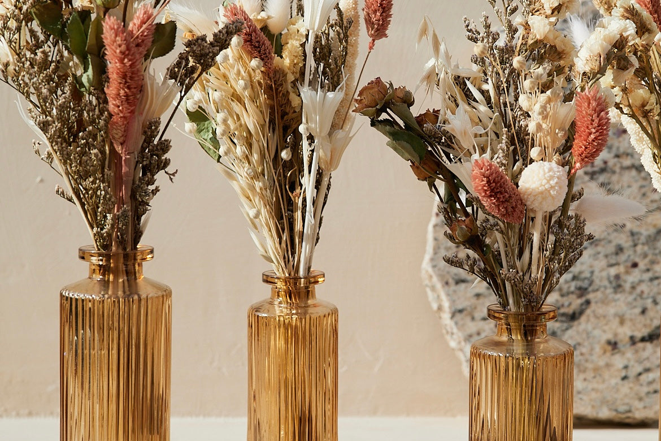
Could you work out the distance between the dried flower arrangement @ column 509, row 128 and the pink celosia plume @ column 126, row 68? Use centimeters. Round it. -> 18 cm
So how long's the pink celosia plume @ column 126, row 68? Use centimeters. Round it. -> 7 cm
